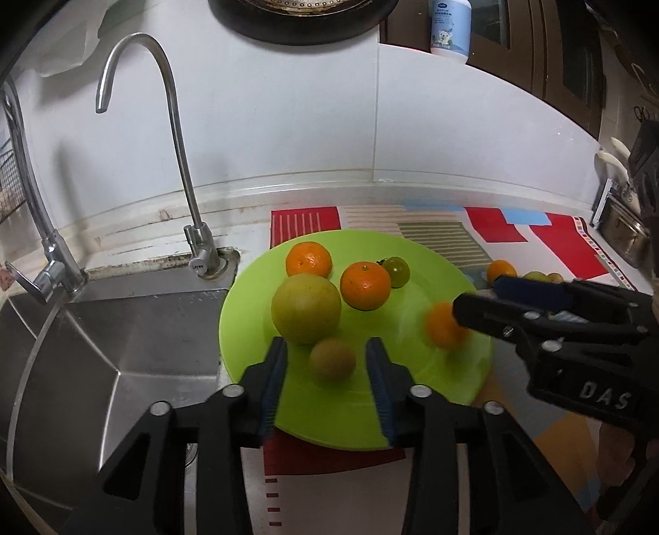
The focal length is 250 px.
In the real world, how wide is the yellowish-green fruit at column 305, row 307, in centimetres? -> roughly 4.7 centimetres
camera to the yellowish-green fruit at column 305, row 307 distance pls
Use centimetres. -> roughly 16.1 centimetres
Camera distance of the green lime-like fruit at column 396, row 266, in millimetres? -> roughly 219 millimetres
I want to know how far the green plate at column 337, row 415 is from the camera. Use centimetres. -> roughly 13.6 centimetres
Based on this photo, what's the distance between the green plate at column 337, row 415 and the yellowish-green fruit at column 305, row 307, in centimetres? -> roughly 7.1 centimetres
